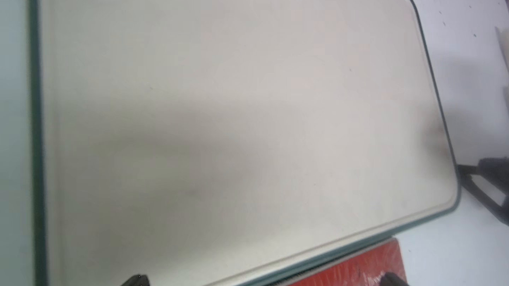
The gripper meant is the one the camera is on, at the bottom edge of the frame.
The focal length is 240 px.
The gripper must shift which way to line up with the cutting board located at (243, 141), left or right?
left
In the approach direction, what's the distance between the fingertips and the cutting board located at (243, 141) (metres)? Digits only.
0.102
